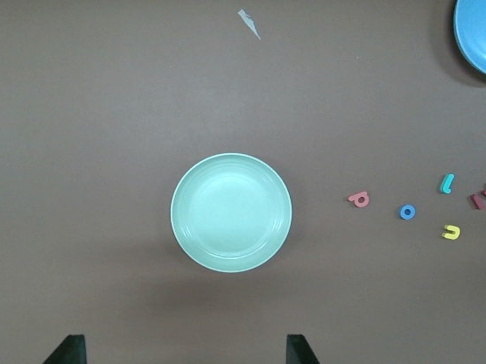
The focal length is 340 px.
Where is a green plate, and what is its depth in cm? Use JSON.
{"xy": [232, 203], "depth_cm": 57.1}
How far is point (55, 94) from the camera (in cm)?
54.9
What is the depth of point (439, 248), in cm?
58.8
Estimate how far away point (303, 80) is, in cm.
54.7
